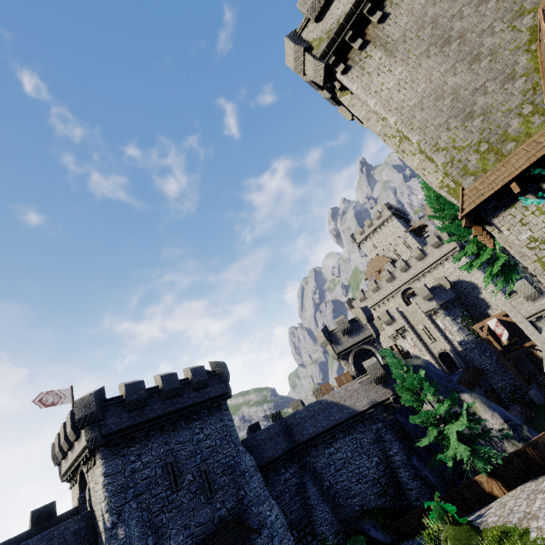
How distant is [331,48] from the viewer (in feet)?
46.5

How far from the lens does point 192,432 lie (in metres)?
20.9

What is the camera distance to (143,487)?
17156 millimetres

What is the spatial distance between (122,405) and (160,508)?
6742mm

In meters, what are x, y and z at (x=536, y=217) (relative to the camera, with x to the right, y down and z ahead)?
(8.66, -1.80, 8.95)

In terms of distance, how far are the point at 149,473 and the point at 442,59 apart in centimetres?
2719

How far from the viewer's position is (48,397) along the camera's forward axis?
2389 centimetres

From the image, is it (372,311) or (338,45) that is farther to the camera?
(372,311)

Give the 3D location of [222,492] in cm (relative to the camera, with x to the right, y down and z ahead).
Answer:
(-357, 1578, 1953)

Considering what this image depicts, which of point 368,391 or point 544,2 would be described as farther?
point 368,391

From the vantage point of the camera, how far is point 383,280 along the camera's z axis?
157 ft

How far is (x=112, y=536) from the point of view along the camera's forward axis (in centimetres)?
1510

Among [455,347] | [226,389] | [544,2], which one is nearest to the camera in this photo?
[544,2]

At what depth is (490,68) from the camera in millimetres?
9914

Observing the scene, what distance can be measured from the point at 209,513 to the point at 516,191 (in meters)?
24.3

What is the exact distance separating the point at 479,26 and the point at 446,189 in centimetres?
583

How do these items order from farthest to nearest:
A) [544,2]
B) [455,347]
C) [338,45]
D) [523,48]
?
[455,347]
[338,45]
[523,48]
[544,2]

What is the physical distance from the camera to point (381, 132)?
45.2ft

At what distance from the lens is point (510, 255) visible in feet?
58.1

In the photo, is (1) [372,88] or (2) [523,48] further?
(1) [372,88]

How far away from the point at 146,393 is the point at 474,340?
3961 cm

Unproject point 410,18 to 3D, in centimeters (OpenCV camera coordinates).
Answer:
(603, -1114, 1195)

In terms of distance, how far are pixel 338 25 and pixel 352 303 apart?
143 ft
